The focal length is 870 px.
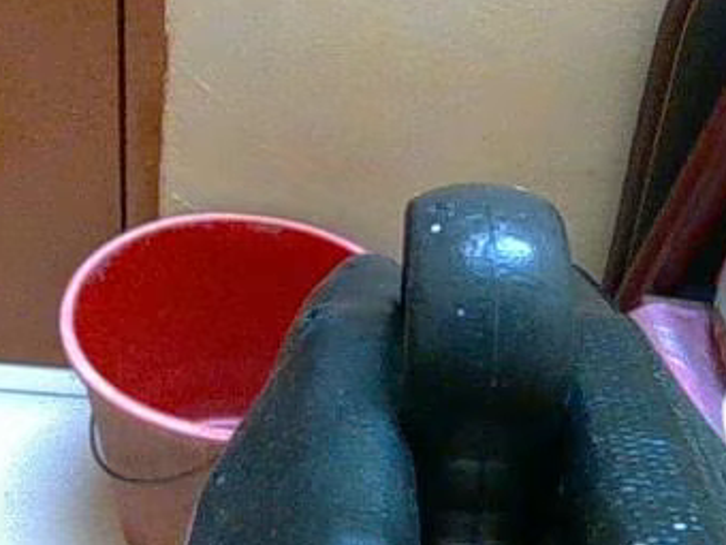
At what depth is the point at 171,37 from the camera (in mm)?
752

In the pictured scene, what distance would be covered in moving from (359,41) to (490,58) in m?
0.12

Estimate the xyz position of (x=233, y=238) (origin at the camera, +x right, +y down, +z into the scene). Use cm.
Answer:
(-12.3, -3.4, 82.9)

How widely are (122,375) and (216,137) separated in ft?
0.80

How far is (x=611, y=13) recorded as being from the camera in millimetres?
729

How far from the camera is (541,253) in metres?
0.07

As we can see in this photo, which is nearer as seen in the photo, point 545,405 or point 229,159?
point 545,405

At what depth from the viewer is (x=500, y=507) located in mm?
68

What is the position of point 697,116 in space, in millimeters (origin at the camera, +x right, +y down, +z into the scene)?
(277, -130, 703)

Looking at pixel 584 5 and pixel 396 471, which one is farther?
pixel 584 5

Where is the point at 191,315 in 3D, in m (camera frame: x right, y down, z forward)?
(-0.171, 0.041, 0.871)

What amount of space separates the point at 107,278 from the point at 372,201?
0.26 metres

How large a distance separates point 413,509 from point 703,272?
0.73 metres

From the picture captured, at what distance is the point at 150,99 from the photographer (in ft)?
2.59

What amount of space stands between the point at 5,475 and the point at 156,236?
0.32 metres

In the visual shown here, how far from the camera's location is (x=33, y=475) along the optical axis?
0.91 meters

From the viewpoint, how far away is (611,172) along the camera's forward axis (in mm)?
835

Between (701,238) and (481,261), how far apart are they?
0.70 meters

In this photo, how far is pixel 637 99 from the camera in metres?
0.78

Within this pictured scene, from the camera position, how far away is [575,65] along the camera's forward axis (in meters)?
0.76

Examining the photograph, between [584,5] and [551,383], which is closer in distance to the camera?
[551,383]
